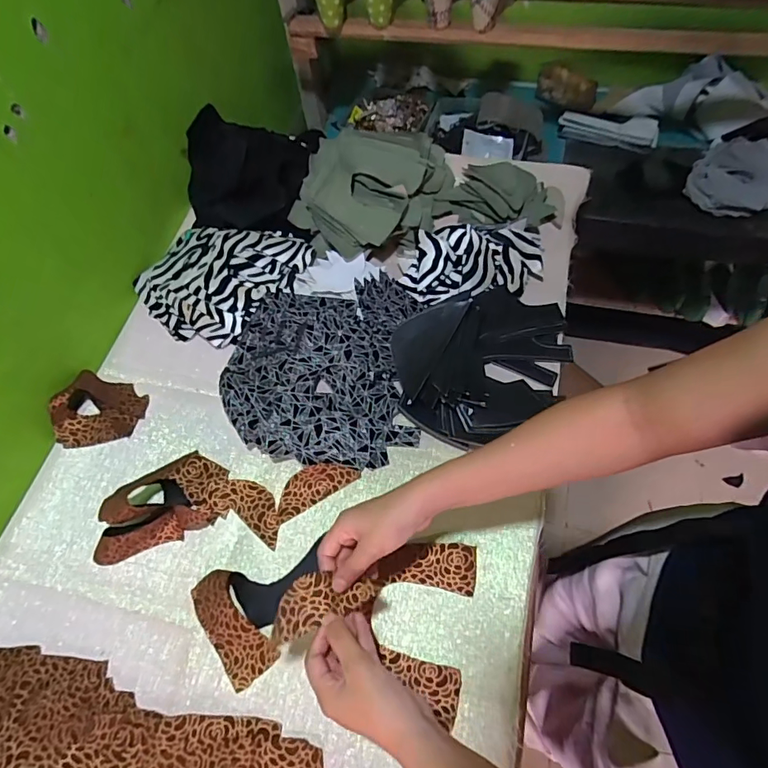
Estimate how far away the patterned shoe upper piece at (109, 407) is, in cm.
61.0
